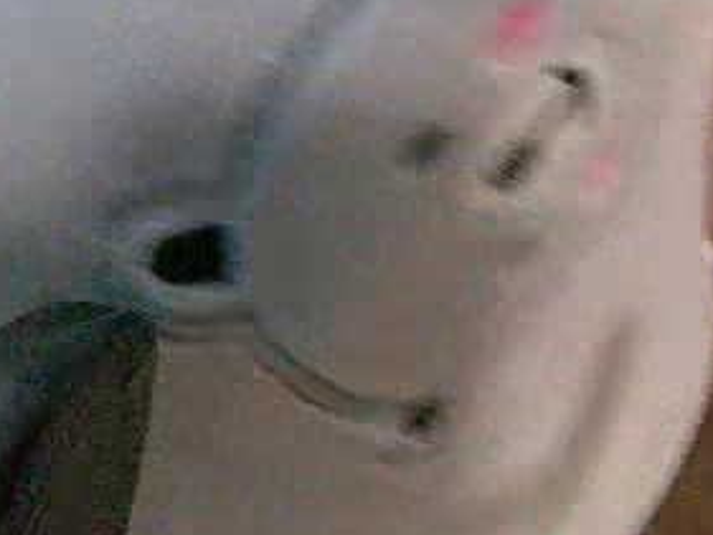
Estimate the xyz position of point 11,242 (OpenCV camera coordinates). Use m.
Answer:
(-0.032, -0.002, 0.098)

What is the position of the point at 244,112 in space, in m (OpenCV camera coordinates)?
(-0.011, -0.015, 0.103)

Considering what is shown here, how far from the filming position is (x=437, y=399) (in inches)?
5.67

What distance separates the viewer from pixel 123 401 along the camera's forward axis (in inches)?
3.57

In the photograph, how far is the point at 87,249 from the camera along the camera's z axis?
3.95 inches

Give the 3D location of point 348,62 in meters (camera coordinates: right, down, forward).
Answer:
(-0.001, -0.021, 0.106)

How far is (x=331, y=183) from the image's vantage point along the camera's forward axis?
11.1 cm

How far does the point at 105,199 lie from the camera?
0.100 meters

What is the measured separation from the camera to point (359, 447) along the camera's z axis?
0.450 feet

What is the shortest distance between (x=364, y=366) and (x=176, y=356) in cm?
3.0

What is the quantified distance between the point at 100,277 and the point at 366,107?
33mm

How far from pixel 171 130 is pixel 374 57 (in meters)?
0.022

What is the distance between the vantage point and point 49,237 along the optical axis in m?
0.099

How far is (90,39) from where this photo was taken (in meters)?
0.093

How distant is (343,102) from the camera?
10.8 centimetres
